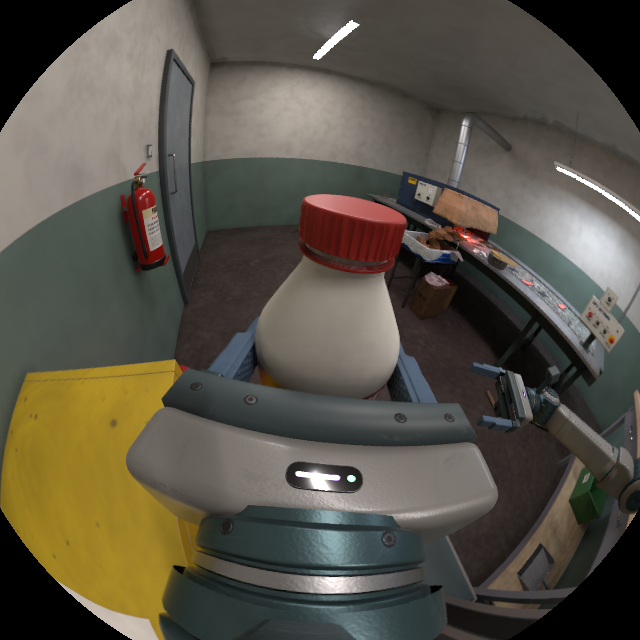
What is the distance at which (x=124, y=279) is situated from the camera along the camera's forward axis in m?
0.725

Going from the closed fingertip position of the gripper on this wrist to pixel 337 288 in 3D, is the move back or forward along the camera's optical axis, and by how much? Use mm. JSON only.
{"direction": "back", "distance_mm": 75}

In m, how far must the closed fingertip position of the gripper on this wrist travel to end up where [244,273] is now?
2.241

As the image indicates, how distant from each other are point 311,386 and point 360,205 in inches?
3.20

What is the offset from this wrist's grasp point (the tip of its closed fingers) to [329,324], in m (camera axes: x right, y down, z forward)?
(-0.001, -0.011, -0.072)

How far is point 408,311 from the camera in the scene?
2.033 meters

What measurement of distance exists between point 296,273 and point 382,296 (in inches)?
1.59

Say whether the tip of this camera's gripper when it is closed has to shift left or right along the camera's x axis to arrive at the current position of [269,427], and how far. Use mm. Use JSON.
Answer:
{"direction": "left", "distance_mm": 19}

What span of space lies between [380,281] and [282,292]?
46 mm

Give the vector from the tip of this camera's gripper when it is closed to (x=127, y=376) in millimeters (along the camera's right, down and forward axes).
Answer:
(-312, 77, 93)

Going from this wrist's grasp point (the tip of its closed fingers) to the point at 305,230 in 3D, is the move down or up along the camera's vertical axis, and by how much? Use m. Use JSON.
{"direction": "up", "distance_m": 0.047}

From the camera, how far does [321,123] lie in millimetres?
2486

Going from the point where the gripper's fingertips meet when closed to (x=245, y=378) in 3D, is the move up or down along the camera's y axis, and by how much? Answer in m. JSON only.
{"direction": "down", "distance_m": 0.018}

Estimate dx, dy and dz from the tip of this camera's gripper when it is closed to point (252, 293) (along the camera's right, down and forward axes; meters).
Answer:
(-0.616, -0.253, 1.791)

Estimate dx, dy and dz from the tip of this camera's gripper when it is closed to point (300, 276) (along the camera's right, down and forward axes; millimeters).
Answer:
(-13, -32, -66)

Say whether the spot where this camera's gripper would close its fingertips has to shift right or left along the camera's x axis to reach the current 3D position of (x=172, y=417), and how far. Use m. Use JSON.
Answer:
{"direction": "left", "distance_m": 0.048}

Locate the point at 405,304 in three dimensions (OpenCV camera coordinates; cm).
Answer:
(81.8, -14.8, 203.2)

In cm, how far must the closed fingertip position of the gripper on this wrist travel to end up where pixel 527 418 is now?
41.3

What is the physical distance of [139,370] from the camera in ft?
0.888

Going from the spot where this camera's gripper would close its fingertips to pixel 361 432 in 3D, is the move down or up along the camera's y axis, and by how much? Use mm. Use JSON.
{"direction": "down", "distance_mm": 21}
